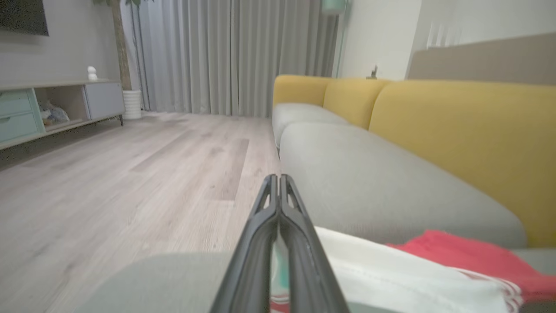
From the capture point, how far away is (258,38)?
3.121 m

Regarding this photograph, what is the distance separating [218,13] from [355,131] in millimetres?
2930

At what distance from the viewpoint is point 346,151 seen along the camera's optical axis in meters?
0.842

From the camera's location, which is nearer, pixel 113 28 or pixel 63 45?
pixel 63 45

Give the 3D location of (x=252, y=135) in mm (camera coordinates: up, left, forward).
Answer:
(342, 283, 2403)

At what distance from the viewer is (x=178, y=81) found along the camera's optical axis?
3.250 m

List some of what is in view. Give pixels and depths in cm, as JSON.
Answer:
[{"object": "yellow backrest", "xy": [455, 139], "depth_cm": 79.6}]

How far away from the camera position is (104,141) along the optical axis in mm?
1851

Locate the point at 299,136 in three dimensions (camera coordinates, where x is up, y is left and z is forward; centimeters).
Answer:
(15.6, -11.4, 112.7)

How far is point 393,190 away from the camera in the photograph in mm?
567

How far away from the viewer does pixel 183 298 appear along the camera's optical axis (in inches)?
10.00

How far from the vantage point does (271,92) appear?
341.8 cm

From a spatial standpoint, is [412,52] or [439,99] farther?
[412,52]

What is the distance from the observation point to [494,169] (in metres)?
0.646

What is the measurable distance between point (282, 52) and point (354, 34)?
1.095 m

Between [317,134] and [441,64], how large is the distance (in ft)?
3.074

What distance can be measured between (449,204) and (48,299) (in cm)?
113.8

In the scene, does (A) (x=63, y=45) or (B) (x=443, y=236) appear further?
(A) (x=63, y=45)
